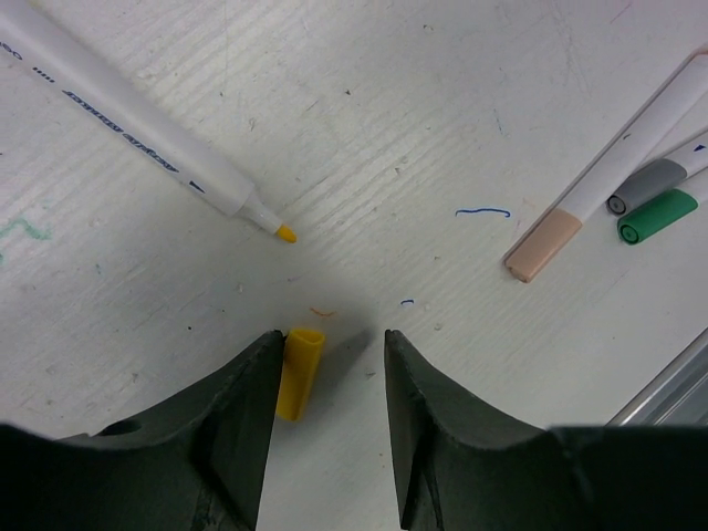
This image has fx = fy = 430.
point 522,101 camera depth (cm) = 15.7
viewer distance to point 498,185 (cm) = 16.2
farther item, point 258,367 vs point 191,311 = point 191,311
